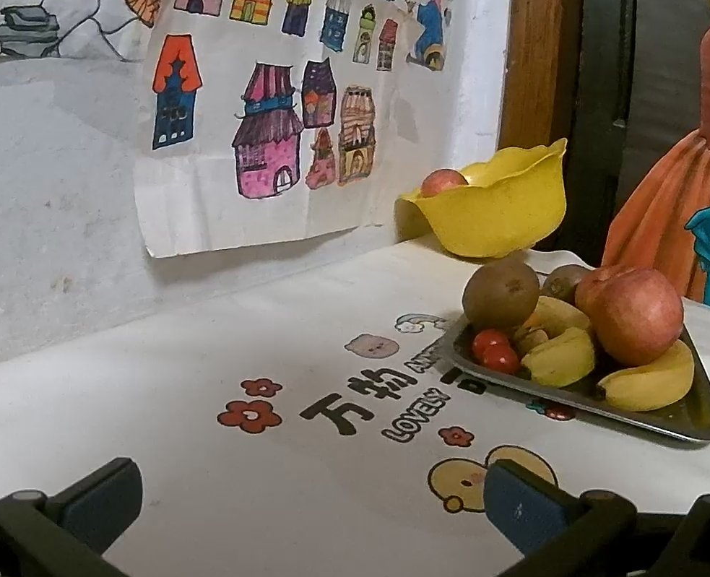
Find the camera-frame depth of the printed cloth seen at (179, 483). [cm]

~20.1 centimetres.

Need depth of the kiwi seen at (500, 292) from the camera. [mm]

~344 millimetres.

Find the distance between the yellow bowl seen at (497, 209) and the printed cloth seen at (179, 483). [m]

~0.461 metres.

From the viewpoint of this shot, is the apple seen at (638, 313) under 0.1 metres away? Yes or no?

No.

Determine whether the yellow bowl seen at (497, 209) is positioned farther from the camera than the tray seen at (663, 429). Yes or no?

Yes.

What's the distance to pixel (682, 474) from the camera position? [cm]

~24.3 centimetres.

